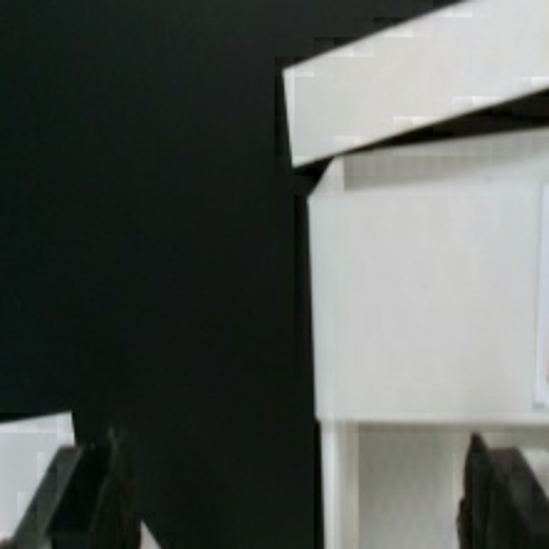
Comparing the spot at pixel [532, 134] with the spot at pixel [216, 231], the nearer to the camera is the spot at pixel [532, 134].
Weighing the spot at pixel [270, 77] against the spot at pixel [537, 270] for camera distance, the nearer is the spot at pixel [537, 270].
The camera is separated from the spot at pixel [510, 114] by 15.9 centimetres.
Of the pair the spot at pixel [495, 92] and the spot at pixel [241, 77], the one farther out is the spot at pixel [241, 77].
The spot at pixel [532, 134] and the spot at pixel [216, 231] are 13.9 centimetres apart.
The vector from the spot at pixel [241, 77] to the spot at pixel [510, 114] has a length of 11.5 centimetres.
